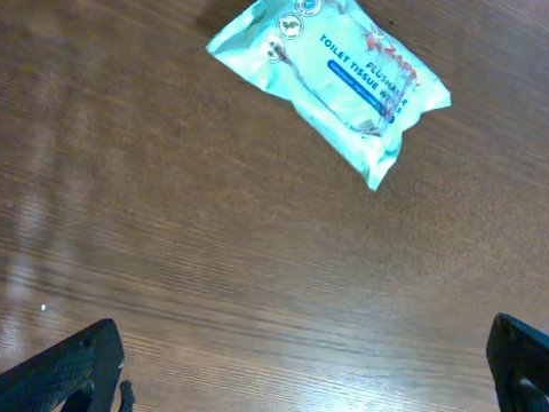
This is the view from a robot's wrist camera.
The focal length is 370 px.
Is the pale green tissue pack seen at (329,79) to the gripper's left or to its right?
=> right
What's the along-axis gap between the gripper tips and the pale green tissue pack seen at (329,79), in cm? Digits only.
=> 13.9
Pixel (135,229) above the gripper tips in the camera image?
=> yes
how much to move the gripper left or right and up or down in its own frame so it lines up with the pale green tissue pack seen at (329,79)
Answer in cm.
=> 1.2 right, 4.6 up
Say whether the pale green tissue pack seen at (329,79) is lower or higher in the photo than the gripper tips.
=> higher
